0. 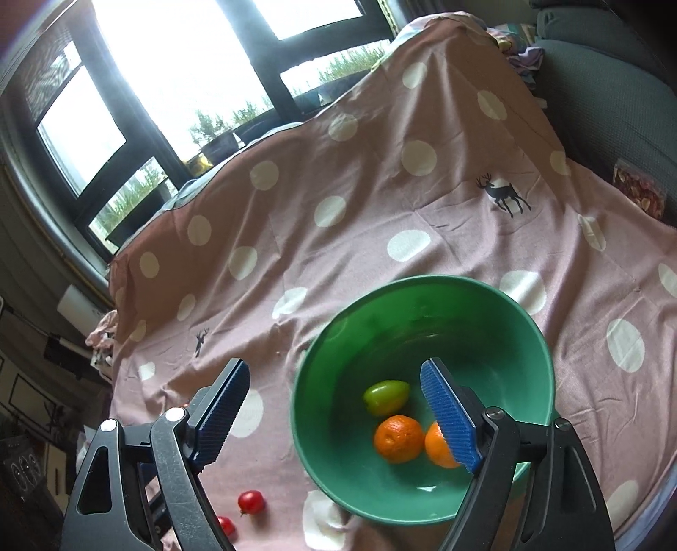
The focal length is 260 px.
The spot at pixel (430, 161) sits 40.4 cm from the camera.
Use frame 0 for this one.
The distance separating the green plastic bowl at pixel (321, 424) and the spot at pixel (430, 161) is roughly 43.7 cm.
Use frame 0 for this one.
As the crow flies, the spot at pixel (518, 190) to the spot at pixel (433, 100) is 22.2 cm.
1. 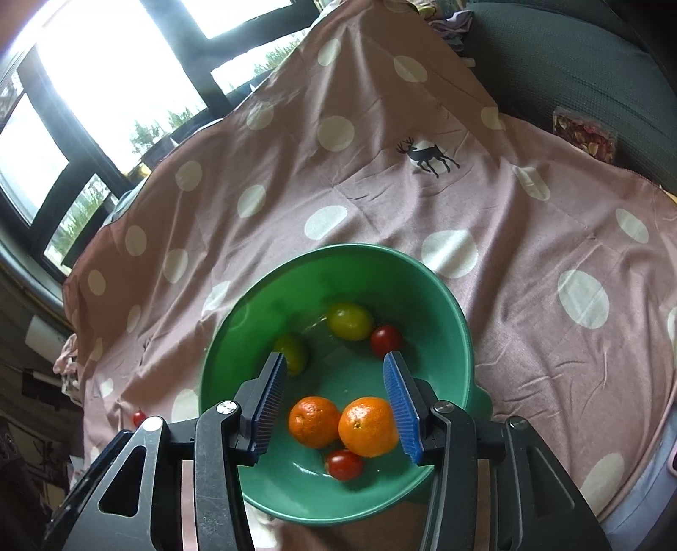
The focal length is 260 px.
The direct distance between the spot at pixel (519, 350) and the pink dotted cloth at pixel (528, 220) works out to 16.9 cm.
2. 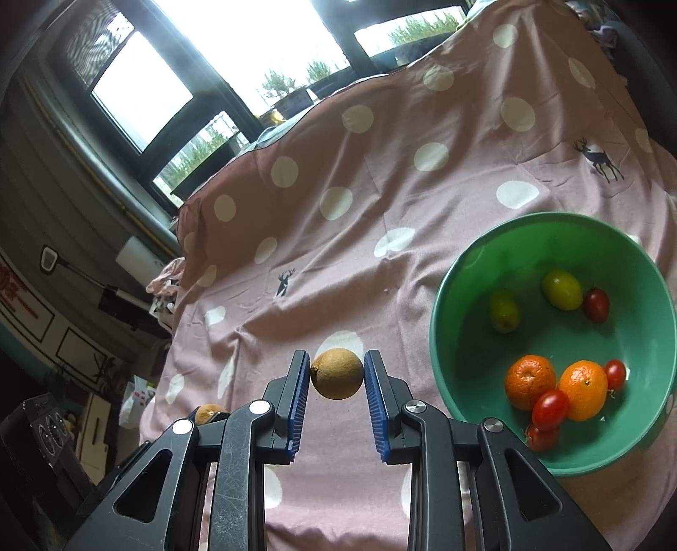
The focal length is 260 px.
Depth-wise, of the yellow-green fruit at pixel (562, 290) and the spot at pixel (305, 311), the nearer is the yellow-green fruit at pixel (562, 290).
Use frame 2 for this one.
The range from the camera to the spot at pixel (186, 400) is 37.3 cm.
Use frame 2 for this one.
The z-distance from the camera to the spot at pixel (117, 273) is 103.5 cm.
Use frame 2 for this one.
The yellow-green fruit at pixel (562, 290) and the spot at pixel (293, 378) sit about 22.8 cm from each other.
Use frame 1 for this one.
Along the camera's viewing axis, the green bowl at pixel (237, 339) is 22.3 cm out.
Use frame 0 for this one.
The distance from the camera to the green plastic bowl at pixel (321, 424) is 21.3 cm.
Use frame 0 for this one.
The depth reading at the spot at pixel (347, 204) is 45.9 cm.
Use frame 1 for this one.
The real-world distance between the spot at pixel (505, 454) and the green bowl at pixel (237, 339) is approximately 22.0 cm.
